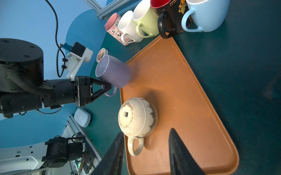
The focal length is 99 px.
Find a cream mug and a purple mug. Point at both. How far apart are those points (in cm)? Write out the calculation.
Cream mug: at (137, 116), depth ~ 23.0 cm
Purple mug: at (113, 74), depth ~ 29.7 cm
Difference in the image plane ~ 12.2 cm
Depth difference = 29.7 - 23.0 = 6.7 cm
Total distance = sqrt(difference in the image plane**2 + depth difference**2) = sqrt(12.2**2 + 6.7**2) = 13.9 cm
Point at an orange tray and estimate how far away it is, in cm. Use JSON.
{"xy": [190, 91], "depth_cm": 25.5}
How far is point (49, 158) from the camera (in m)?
0.349
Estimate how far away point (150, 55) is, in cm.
38.1
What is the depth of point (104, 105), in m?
0.469
